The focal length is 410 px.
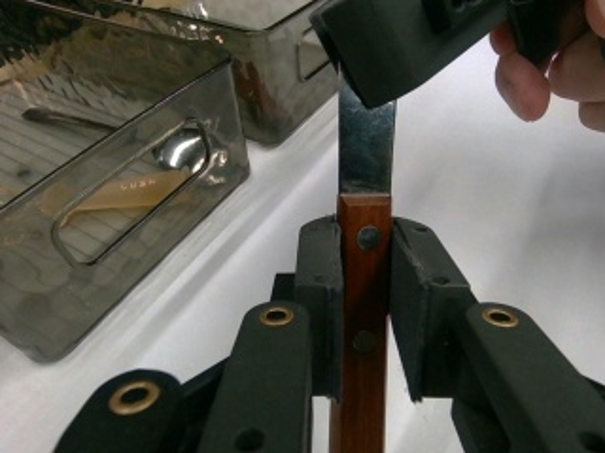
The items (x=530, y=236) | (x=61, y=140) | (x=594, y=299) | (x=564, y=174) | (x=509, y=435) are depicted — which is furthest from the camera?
(x=61, y=140)

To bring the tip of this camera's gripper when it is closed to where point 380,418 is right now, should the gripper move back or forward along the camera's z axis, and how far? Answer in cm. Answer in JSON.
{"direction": "back", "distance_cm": 1.8}

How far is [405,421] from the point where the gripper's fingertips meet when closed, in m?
0.089

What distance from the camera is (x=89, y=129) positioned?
0.998ft

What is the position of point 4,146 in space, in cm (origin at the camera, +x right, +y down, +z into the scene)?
(-20.6, -5.6, 29.5)

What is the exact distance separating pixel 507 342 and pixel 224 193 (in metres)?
0.204

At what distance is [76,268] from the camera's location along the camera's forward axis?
0.174m

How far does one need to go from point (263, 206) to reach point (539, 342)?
0.194 metres

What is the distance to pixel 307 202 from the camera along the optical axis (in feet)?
0.802

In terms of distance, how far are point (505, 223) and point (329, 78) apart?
0.540ft

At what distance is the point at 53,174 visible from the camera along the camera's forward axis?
5.95 inches

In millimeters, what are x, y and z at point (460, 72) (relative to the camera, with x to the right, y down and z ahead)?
(132, -128, 333)

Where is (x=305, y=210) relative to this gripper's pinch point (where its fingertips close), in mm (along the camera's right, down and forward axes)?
(-14, -17, 128)

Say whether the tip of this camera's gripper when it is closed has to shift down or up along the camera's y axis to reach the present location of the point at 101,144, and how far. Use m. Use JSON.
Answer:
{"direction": "up", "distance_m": 0.039}

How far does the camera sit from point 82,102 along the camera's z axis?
328 millimetres

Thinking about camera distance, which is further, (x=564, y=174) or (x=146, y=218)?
(x=564, y=174)

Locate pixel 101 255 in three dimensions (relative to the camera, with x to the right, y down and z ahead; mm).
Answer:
(-87, 13, 183)

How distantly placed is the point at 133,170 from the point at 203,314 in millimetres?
95

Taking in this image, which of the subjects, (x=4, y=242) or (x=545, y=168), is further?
(x=545, y=168)

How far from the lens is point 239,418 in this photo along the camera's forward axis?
4.9 centimetres

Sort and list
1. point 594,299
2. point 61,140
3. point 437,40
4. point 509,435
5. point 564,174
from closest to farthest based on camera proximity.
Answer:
point 509,435
point 437,40
point 594,299
point 564,174
point 61,140

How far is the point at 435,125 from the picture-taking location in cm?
28.9

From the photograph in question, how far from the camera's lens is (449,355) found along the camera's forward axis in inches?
2.89

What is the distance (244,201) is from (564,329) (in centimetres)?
18.0

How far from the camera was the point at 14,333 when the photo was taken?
0.165 m

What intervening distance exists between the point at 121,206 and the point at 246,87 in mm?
101
